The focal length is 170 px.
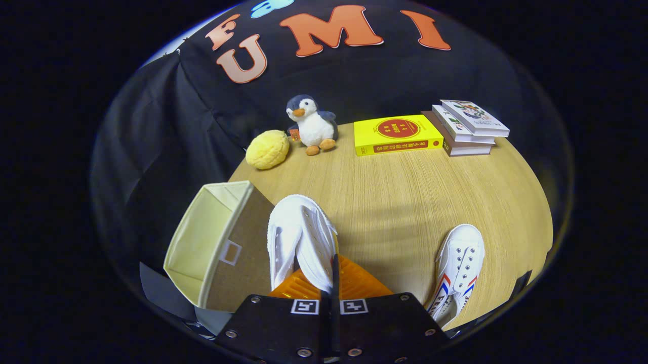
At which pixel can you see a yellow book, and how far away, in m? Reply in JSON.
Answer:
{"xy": [396, 134], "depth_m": 0.441}

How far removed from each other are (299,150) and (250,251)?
0.455 metres

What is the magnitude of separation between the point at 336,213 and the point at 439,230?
22.3 cm

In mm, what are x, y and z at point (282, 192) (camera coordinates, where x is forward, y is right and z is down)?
(465, -135, 14)

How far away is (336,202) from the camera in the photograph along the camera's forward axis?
38.4cm

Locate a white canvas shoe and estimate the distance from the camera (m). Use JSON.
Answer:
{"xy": [299, 235], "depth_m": 0.122}

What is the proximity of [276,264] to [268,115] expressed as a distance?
2.944ft

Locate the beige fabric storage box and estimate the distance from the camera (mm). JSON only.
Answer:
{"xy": [230, 252], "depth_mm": 188}

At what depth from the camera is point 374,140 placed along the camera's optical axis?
0.446 metres

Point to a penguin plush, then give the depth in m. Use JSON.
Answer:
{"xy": [311, 124], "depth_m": 0.487}

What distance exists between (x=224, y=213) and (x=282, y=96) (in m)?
0.652

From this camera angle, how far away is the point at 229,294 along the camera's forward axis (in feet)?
0.520

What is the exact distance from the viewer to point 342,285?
8.9cm

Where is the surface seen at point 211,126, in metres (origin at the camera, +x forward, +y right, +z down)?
(0.786, -0.742, -0.450)

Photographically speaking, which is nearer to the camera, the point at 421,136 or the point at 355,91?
the point at 421,136

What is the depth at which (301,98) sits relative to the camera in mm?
438

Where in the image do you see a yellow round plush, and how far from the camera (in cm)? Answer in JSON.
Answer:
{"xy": [267, 148], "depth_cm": 50.6}

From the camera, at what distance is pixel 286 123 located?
2.660 ft

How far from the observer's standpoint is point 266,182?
52.6cm

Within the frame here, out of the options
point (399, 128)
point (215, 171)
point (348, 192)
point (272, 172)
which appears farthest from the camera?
point (215, 171)

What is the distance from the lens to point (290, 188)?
1.533ft

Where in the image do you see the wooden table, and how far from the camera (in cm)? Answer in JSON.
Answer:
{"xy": [405, 201], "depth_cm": 33.1}

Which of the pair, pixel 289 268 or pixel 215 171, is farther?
pixel 215 171
